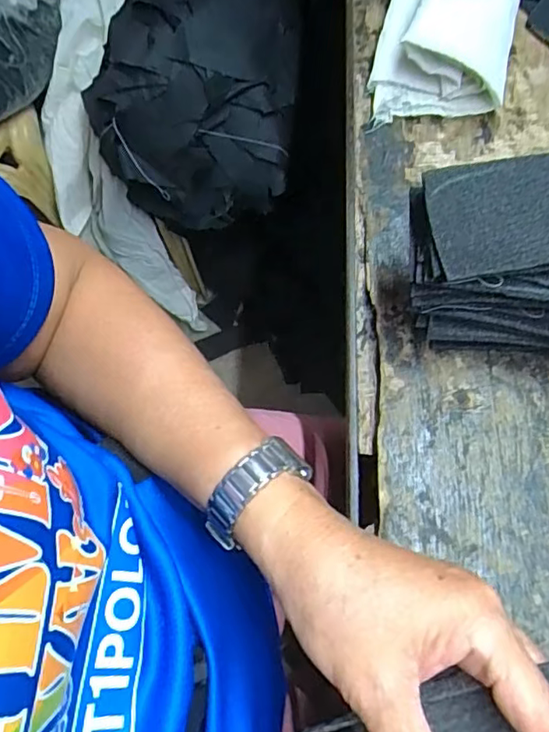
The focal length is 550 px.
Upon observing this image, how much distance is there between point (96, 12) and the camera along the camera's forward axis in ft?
2.79

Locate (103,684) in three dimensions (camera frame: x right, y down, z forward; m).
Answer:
(-0.065, 0.120, 0.219)

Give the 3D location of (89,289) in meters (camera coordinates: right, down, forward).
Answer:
(-0.101, -0.042, 0.300)

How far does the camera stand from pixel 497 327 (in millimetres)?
343

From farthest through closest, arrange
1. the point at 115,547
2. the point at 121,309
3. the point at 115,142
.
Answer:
the point at 115,142 → the point at 121,309 → the point at 115,547

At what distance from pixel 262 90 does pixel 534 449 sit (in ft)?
1.86

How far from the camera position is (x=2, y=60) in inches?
32.78

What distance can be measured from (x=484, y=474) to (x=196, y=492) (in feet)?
0.64

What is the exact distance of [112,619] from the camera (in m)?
0.23

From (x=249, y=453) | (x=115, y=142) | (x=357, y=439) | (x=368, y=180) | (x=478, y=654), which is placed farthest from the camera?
(x=115, y=142)

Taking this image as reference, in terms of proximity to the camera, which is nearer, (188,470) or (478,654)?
(478,654)

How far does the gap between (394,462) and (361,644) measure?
0.531 ft

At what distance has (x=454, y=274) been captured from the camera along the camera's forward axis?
297mm

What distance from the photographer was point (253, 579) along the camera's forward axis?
31.9 cm

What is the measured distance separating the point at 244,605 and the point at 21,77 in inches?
34.99

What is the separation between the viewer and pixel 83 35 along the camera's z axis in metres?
0.87

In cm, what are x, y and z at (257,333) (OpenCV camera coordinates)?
(-3.7, -7.2, 118.3)

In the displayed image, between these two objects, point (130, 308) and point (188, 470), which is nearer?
point (188, 470)

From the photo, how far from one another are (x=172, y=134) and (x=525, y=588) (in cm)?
67.2

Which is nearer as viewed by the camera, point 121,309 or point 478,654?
point 478,654

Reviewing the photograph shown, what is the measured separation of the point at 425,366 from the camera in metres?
0.38

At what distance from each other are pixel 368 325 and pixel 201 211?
50.4 centimetres

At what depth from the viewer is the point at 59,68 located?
89.5cm
